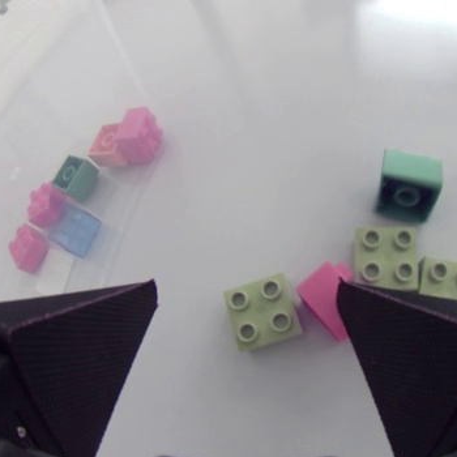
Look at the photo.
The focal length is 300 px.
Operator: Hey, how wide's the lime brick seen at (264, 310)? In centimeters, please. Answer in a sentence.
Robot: The width across the lime brick seen at (264, 310) works out to 3.1 centimeters.
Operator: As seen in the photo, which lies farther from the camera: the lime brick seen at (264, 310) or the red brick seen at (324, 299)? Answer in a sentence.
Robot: Measured from the camera, the farther of the lime brick seen at (264, 310) and the red brick seen at (324, 299) is the lime brick.
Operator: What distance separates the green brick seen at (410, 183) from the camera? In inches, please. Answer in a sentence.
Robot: The green brick seen at (410, 183) lies at roughly 4.9 inches from the camera.
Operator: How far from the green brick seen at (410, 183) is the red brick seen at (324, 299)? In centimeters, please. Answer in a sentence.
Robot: Measured in 3D, the distance from the red brick seen at (324, 299) to the green brick seen at (410, 183) is 6.9 centimeters.
